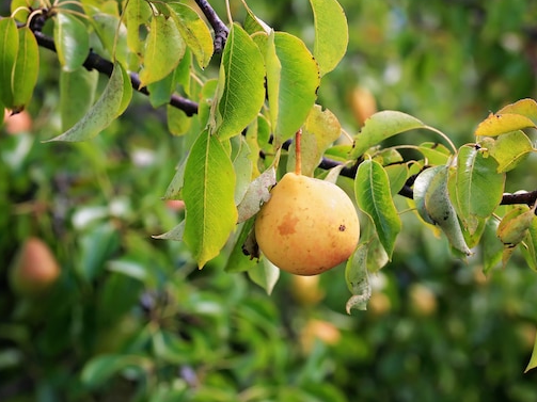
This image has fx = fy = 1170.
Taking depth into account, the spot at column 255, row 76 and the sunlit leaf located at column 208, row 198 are 7.8 cm apart.
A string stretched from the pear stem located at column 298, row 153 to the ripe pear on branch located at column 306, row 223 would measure 5.4 cm.
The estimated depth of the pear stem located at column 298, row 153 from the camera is 75.7 cm.
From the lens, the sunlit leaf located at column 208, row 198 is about 69.0 cm away.
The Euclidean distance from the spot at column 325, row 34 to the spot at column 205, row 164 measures 12.5 cm.
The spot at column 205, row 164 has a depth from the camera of 68.9 cm.
